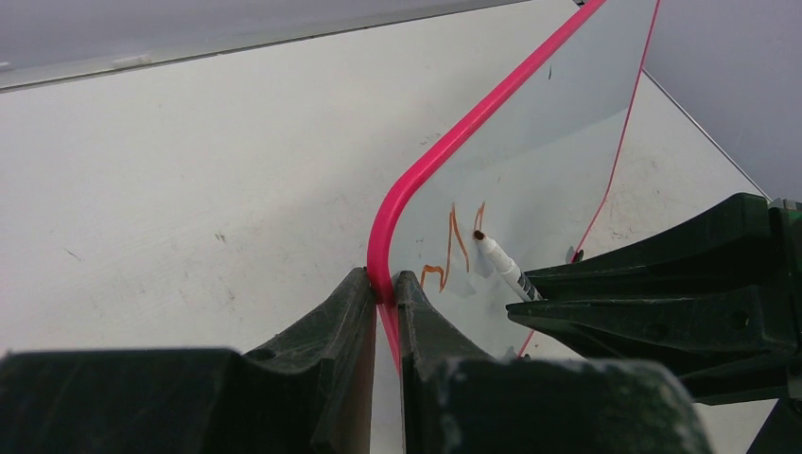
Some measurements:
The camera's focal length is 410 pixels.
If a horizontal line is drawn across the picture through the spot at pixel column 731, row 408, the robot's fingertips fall above it.
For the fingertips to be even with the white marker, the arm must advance 0.04 m.
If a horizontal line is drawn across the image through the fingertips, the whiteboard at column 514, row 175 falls above it.
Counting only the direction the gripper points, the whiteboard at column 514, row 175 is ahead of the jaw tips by 0.07 m.
